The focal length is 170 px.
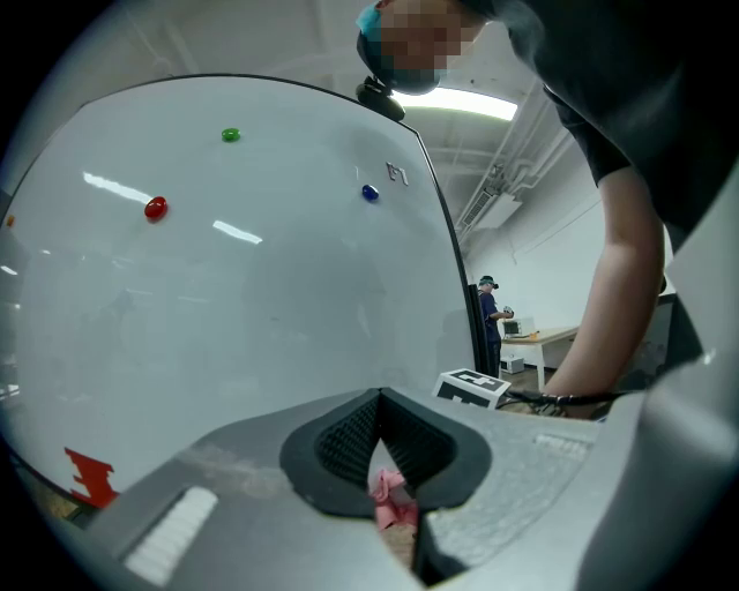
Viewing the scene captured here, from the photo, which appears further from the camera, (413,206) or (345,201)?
(413,206)

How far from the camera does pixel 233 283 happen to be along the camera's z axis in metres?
0.152

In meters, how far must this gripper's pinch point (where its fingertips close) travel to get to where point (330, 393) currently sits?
0.101

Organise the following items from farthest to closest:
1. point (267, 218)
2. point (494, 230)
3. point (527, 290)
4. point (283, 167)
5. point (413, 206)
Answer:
point (494, 230) > point (527, 290) > point (413, 206) > point (283, 167) > point (267, 218)

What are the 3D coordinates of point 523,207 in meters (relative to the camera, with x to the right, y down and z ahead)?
(2.906, -1.746, 2.532)

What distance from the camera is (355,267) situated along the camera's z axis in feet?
0.750

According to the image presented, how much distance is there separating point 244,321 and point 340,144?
35.1 cm

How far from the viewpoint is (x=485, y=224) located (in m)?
3.009

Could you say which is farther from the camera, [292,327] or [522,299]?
[522,299]

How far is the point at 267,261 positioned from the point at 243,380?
0.127 meters

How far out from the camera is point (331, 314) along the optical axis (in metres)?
0.199

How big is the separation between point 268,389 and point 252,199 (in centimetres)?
22.4

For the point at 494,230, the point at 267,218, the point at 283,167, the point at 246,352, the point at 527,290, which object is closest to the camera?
the point at 246,352

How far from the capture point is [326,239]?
0.712 feet

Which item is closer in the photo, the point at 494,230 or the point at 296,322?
the point at 296,322

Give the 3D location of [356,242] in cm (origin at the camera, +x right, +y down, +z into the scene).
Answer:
(-2.4, -7.6, 23.8)

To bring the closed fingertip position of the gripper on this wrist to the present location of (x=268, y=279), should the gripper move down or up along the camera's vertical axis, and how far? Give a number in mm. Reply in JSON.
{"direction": "up", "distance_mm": 72}

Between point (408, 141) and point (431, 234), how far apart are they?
1.159 ft

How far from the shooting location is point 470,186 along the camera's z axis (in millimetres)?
2561

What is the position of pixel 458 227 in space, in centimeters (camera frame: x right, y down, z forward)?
(188.3, -152.7, 347.5)

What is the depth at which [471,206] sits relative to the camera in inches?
108.78

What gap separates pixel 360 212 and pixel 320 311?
6.51 inches

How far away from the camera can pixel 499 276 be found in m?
3.398

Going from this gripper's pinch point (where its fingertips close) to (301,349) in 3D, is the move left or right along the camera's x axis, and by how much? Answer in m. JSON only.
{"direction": "left", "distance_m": 0.084}

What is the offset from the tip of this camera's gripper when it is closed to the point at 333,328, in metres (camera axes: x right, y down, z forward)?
(-0.055, -0.017, 0.086)

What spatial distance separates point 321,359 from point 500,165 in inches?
129.64

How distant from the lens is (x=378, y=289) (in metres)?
0.239
